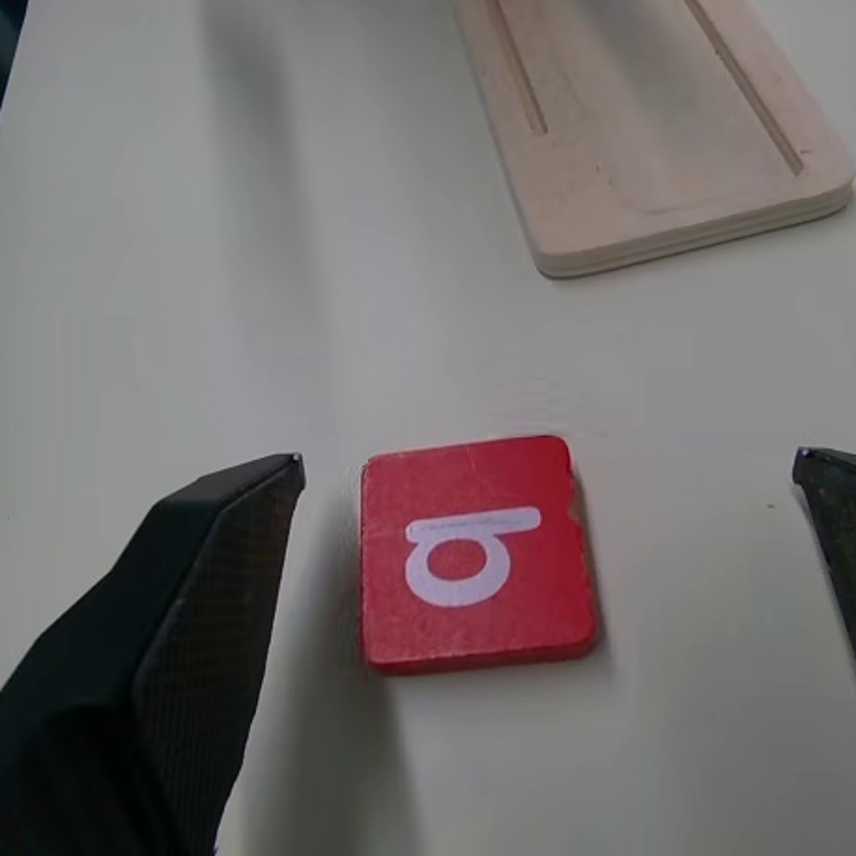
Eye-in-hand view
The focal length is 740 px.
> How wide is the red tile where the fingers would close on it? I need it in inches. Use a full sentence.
The real-world width of the red tile is close to 1.2 inches.
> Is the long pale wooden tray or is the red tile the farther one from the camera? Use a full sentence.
Comparing how far the long pale wooden tray and the red tile are from the camera, the farther is the long pale wooden tray.
